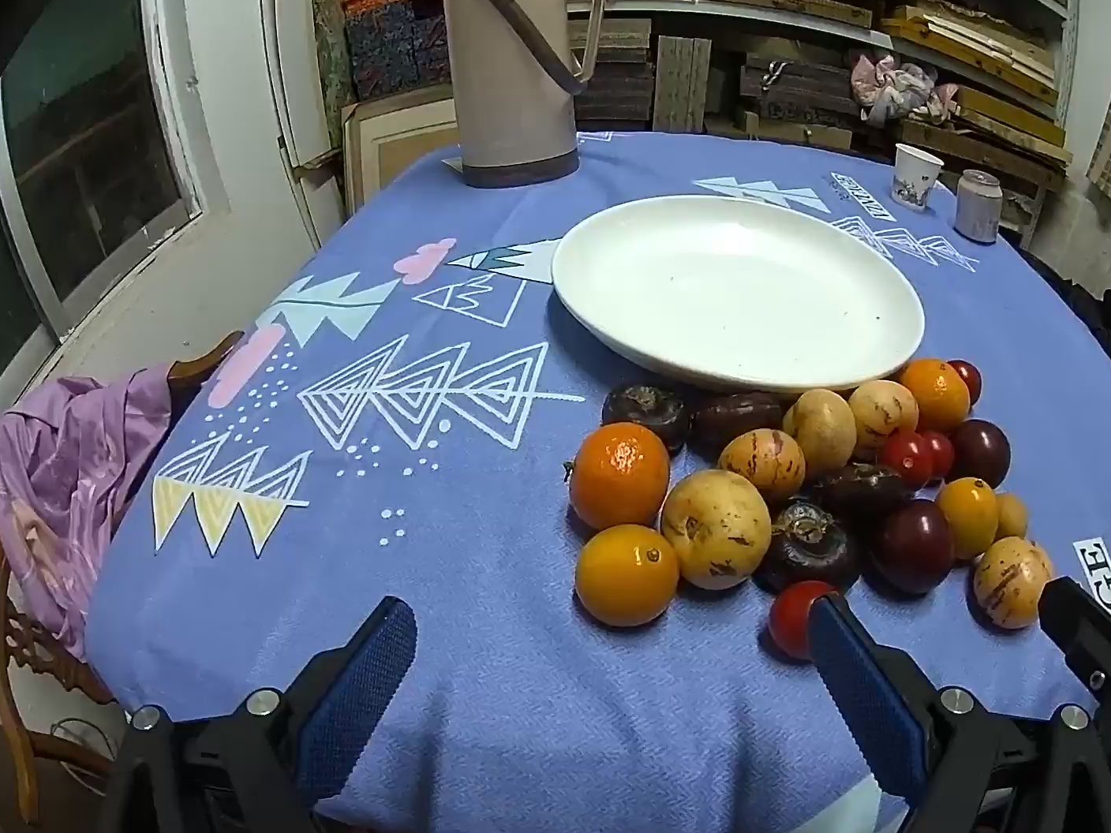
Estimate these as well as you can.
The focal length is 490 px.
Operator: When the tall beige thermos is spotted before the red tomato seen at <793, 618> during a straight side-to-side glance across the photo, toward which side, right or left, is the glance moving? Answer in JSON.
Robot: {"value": "right"}
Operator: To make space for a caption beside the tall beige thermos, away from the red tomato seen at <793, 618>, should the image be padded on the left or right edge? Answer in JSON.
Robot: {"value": "left"}
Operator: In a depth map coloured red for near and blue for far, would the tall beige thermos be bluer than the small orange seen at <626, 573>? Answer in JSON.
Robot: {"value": "yes"}
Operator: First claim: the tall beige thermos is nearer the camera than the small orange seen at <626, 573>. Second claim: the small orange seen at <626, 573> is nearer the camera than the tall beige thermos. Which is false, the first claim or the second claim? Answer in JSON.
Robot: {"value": "the first claim"}
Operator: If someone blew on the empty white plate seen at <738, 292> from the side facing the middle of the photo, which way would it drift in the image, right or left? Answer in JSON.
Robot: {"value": "right"}
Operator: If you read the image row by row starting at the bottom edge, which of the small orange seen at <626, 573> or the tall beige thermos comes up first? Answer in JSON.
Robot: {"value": "the small orange"}
